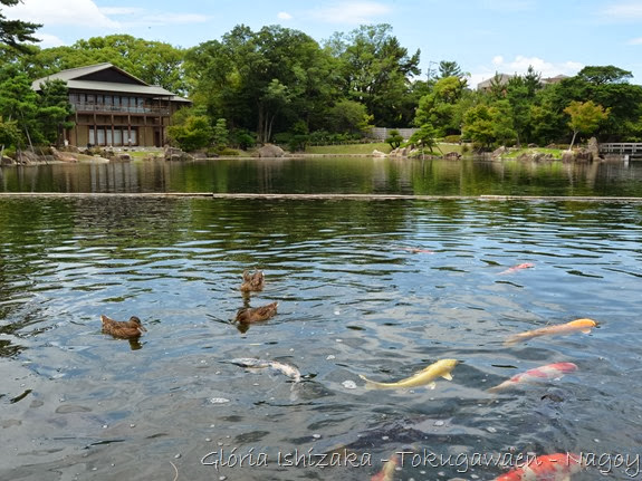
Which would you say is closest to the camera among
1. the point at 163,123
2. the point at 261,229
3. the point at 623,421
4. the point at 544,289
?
the point at 623,421

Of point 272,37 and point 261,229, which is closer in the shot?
point 261,229

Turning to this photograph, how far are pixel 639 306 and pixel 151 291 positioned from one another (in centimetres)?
724

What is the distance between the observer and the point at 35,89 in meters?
59.4

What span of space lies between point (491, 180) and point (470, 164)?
64.8 feet

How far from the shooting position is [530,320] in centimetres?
776

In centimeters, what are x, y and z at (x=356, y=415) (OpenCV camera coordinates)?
(32, 158, 531)

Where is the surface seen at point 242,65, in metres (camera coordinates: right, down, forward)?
(-9.56, -21.45, 72.18)

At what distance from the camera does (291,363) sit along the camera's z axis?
21.1 feet

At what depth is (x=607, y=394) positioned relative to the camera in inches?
223

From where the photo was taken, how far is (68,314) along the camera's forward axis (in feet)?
26.6

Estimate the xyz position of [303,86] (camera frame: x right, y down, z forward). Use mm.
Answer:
(-2305, -19896, 76139)

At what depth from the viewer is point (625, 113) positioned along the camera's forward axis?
2633 inches

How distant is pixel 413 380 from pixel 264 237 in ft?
29.1

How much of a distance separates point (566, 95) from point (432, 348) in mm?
68288

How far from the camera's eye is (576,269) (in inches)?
424

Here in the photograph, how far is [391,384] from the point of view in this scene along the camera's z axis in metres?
5.88

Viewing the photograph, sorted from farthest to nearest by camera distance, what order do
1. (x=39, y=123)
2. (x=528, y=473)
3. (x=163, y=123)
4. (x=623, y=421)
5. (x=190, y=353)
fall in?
(x=163, y=123), (x=39, y=123), (x=190, y=353), (x=623, y=421), (x=528, y=473)

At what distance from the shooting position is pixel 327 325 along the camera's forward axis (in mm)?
7632

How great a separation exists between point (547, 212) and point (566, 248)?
6338 mm

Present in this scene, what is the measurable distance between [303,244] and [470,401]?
8.06 meters

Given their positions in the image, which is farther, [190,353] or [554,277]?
[554,277]
